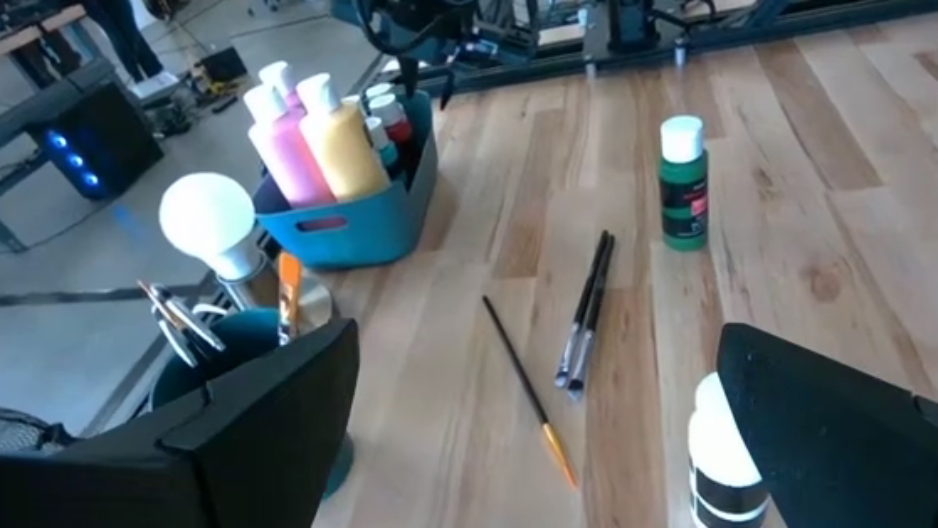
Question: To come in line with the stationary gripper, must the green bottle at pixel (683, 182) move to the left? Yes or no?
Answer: yes

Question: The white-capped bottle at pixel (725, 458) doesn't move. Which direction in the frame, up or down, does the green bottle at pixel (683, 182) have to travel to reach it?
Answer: down

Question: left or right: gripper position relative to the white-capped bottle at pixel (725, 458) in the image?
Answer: left

